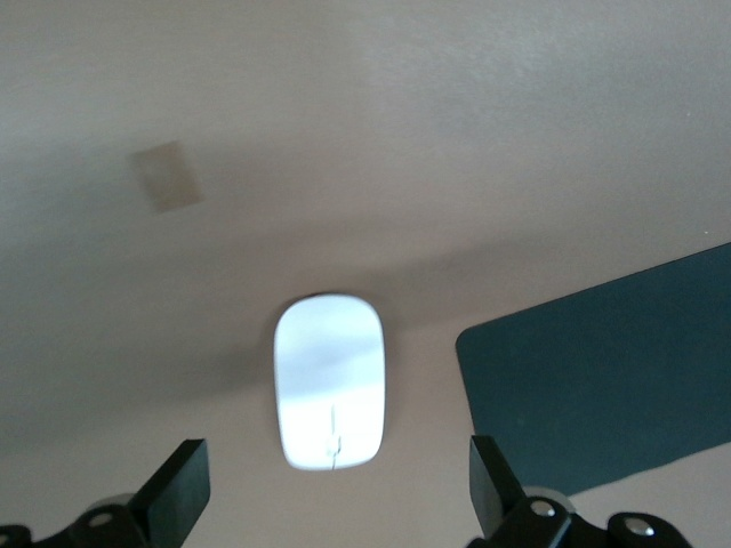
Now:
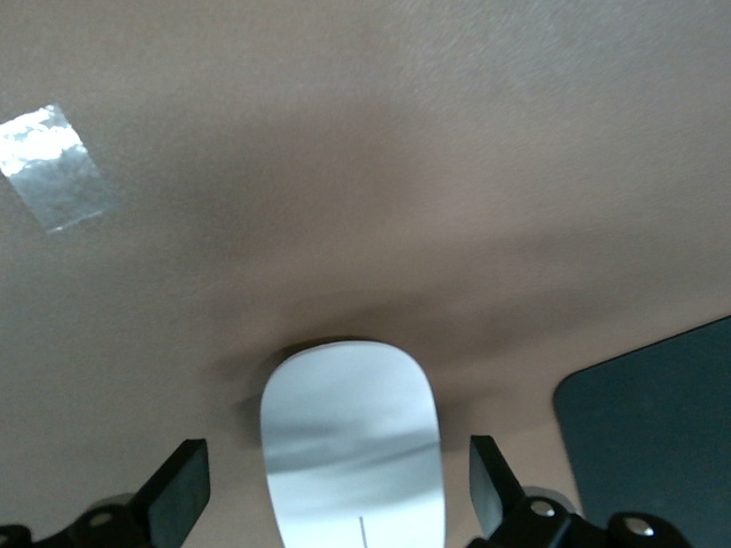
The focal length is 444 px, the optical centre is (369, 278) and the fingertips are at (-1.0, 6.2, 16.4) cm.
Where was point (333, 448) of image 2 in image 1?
[319, 358]
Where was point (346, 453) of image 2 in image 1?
[328, 361]
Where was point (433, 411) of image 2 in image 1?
[382, 343]
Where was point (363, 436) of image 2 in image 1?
[338, 352]
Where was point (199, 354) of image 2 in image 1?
[238, 298]
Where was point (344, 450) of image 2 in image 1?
[327, 359]
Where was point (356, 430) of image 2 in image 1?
[334, 349]
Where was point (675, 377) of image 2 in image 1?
[530, 335]
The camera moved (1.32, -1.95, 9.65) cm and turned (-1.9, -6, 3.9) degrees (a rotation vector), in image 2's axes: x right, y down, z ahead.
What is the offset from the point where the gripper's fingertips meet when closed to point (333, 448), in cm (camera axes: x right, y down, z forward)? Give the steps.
Same point in image 1: (319, 358)
Lens distortion: small
Corrected for the turn = (319, 358) rotated by (1.9, 6, -3.9) degrees = (371, 344)
Disparity in y = 344 - 448 = -104 px
Pixels from centre = 344 - 278 = 66 px
Depth = (focal length * move down - pixels from centre * move ahead) / disparity = (444 * (-1.95) - 66 * 9.65) / (-104) = (-865.8 - 636.9) / (-104) = -1502.7 / (-104) = 14.4 cm
Right of the camera = (x - centre x) * depth / focal length = (333 - 369) * 14.4 / 444 = -1.2 cm
Down from the camera = (y - centre y) * depth / focal length = (448 - 278) * 14.4 / 444 = 5.5 cm
From the fingertips = (right, down, depth) - fingertips = (-1.2, 5.5, 14.4) - (-1.0, 6.2, 16.4) = (-0.2, -0.7, -2.0) cm
Between the fingers? yes
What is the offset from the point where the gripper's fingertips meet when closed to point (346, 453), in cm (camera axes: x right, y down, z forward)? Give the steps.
Same point in image 1: (328, 361)
Lens distortion: small
Corrected for the turn = (328, 361) rotated by (1.9, 6, -3.9) degrees = (380, 347)
Disparity in y = 347 - 453 = -106 px
Pixels from centre = 347 - 278 = 69 px
Depth = (focal length * move down - pixels from centre * move ahead) / disparity = (444 * (-1.95) - 69 * 9.65) / (-106) = (-865.8 - 665.85) / (-106) = -1531.65 / (-106) = 14.4 cm
Right of the camera = (x - centre x) * depth / focal length = (346 - 369) * 14.4 / 444 = -0.7 cm
Down from the camera = (y - centre y) * depth / focal length = (453 - 278) * 14.4 / 444 = 5.7 cm
From the fingertips = (right, down, depth) - fingertips = (-0.7, 5.7, 14.4) - (-1.0, 6.2, 16.4) = (0.3, -0.5, -2.0) cm
Between the fingers? yes
